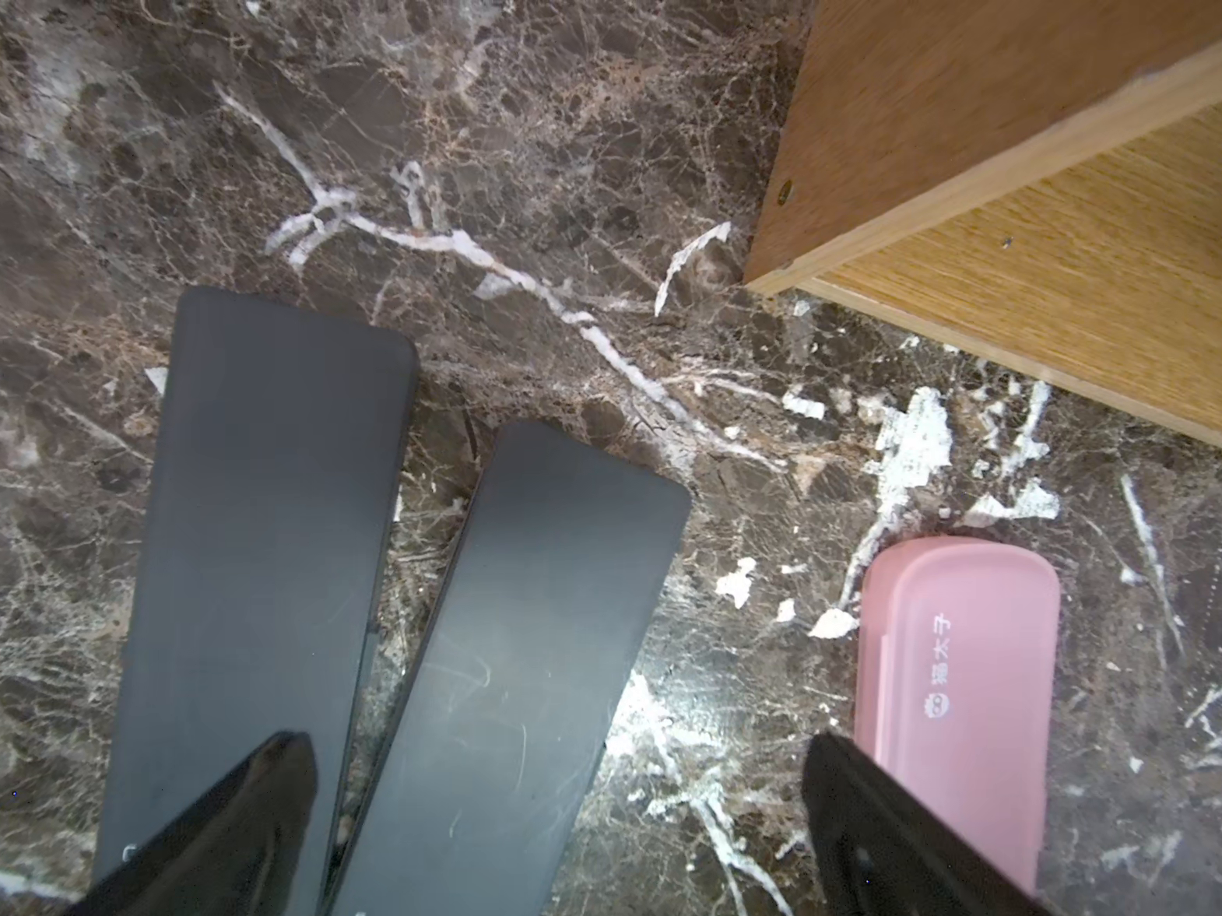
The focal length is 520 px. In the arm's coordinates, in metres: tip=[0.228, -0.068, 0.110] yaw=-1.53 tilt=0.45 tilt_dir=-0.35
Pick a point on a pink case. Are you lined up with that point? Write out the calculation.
Pink case: pixel (960, 608)
Going straight down, the gripper lands at: (518, 620)
Gap right in the picture ~ 0.171 m
Gap up in the picture ~ -0.008 m, after correcting for the viewing angle (in raw pixels, the point is above the landing spot)
Picture right, in the arm's axes = (cos(yaw), sin(yaw)) = (cos(-1.53), sin(-1.53)) = (0.041, -0.999)
Picture up, in the arm's axes = (-sin(yaw), cos(yaw)) = (0.999, 0.041)
Move = gap right * picture right + gap up * picture up = 0.171 * (0.041, -0.999) + (-0.008) * (0.999, 0.041) = (-0.001, -0.171) m
Target = tip + move = (0.228, -0.068) + (-0.001, -0.171) = (0.227, -0.239) m
Distance to move = sqrt((-0.001)**2 + (-0.171)**2) = 0.171 m
Lined up (within 0.02 m)? 0.171 >= 0.02, so no
